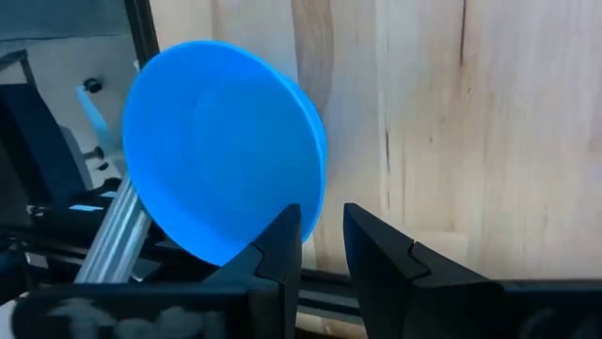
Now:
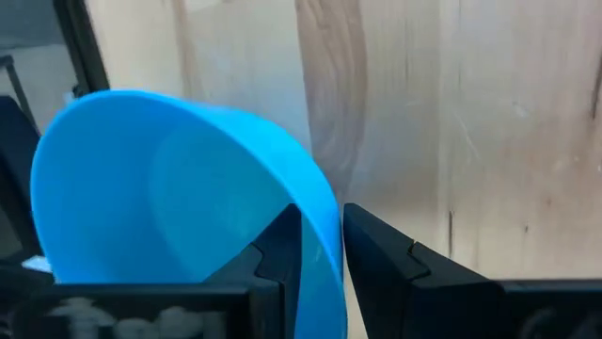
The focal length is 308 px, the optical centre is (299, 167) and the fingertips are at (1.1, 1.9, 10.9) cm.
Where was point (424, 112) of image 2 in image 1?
[368, 65]
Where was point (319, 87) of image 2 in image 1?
[304, 51]
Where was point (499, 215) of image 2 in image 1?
[415, 131]
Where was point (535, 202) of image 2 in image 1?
[435, 121]
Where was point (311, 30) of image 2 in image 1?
[301, 15]
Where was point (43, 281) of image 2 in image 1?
[92, 215]
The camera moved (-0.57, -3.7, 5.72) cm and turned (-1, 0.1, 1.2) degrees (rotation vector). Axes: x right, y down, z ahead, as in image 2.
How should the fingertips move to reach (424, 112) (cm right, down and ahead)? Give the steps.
Same point in image 1: (368, 65)
Lens distortion: small
With the camera's turn undone = (368, 65) rotated by (1, -0.1, -1.2) degrees = (366, 58)
Shift in x = 366 - 424 = -58 px
Pixels from centre = 366 - 299 = 67 px
Depth = (focal length · move right - pixels from centre · move ahead) / shift = (308 · (-0.57) - 67 · 5.72) / (-58) = (-175.56 - 383.24) / (-58) = -558.8 / (-58) = 9.6 cm
Right of the camera = (x - centre x) · depth / focal length = (424 - 299) · 9.6 / 308 = 3.9 cm
Down from the camera = (y - centre y) · depth / focal length = (112 - 167) · 9.6 / 308 = -1.7 cm
Offset = (right, down, depth) - fingertips = (3.9, -1.7, 9.6) - (1.1, 1.9, 10.9) = (2.8, -3.6, -1.3) cm
Would closing now pinch that exact spot? no
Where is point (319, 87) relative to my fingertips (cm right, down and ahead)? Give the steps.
Same point in image 1: (304, 51)
Lens distortion: small
With the camera's turn undone = (304, 51) rotated by (1, -0.1, -1.2) degrees = (301, 45)
Shift in y = 45 - 87 = -42 px
Pixels from centre = 45 - 167 = -122 px
Depth = (focal length · move down - pixels from centre · move ahead) / shift = (308 · (-3.7) - (-122) · 5.72) / (-42) = (-1139.6 - (-697.84)) / (-42) = -441.76 / (-42) = 10.5 cm
Right of the camera = (x - centre x) · depth / focal length = (319 - 299) · 10.5 / 308 = 0.7 cm
Down from the camera = (y - centre y) · depth / focal length = (87 - 167) · 10.5 / 308 = -2.7 cm
Offset = (right, down, depth) - fingertips = (0.7, -2.7, 10.5) - (1.1, 1.9, 10.9) = (-0.4, -4.6, -0.4) cm
Would closing now pinch that exact spot? no
